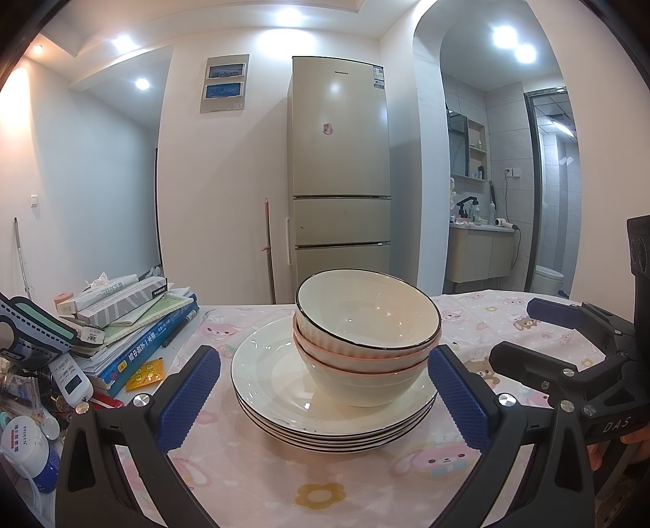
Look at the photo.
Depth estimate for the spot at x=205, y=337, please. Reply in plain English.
In camera coordinates, the spot at x=205, y=337 has a depth of 33.8 centimetres.

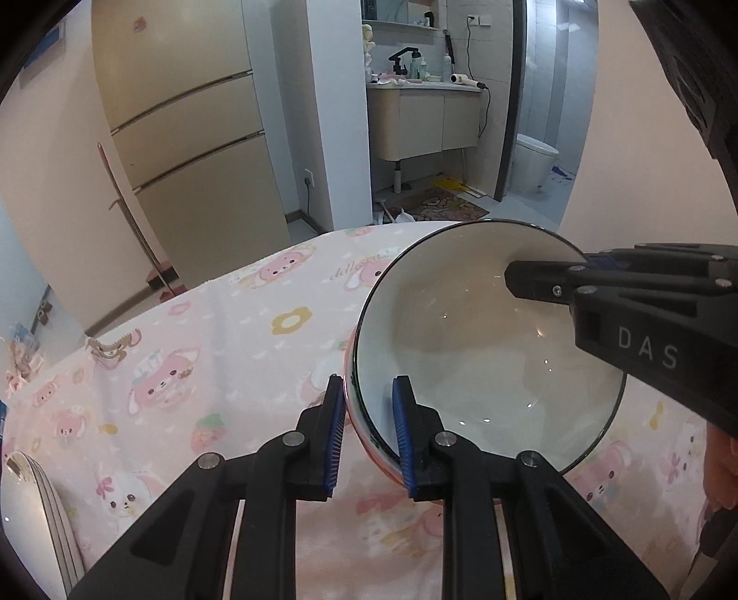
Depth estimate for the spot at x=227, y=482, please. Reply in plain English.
In camera coordinates, the spot at x=227, y=482 has a depth of 6.0 centimetres.

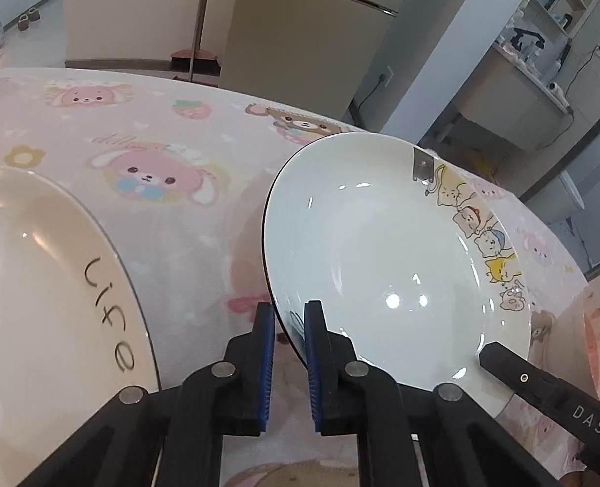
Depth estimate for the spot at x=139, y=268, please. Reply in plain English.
In camera coordinates, the spot at x=139, y=268 has a depth of 13.6 centimetres.

